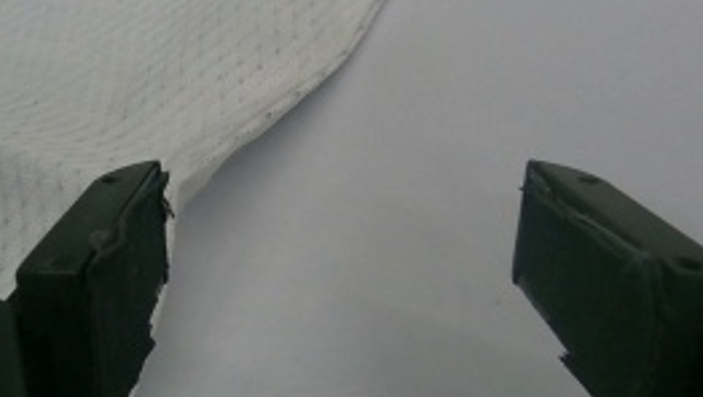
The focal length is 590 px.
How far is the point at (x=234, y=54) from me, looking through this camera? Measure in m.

0.194 m

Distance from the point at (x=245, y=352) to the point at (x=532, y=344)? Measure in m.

0.073 m

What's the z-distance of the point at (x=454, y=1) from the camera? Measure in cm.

20.2 cm

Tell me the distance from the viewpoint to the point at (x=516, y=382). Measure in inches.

5.9 in

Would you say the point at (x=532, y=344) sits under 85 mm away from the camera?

No

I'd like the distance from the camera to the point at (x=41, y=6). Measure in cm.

20.6 cm

